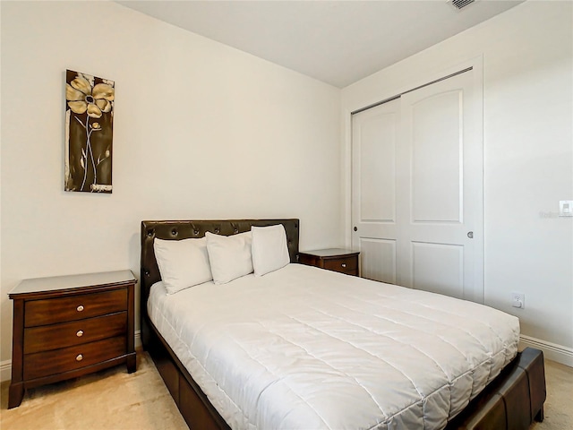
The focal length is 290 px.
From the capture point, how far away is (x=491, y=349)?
1.22 meters

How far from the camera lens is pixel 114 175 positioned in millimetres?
2270

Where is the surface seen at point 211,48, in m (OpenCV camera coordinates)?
(-0.71, -1.57, 2.76)

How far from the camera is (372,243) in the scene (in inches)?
140

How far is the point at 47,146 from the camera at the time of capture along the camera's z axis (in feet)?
6.62

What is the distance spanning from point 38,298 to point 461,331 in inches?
86.6

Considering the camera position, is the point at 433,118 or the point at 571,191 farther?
the point at 433,118

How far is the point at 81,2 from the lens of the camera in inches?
84.8

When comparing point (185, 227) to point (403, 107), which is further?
point (403, 107)

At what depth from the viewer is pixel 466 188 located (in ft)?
8.77

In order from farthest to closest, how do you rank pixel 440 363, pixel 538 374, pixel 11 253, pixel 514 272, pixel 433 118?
pixel 433 118 > pixel 514 272 > pixel 11 253 > pixel 538 374 > pixel 440 363

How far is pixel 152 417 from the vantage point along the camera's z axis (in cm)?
154

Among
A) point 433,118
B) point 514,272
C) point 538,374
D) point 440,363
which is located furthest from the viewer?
point 433,118

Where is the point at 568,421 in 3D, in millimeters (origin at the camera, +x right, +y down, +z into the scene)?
(1451, 1060, 1497)

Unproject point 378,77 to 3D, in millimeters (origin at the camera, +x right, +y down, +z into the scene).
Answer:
(1079, -1616, 3426)

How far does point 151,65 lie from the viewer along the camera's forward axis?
2445mm

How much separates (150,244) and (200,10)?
75.7 inches

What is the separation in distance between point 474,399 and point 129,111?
2.80 m

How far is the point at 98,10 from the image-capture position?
2.21 m

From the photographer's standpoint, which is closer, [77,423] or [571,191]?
[77,423]

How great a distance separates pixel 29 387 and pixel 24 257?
812mm

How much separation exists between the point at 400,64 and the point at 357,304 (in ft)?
9.11

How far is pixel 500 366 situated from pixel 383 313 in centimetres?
51
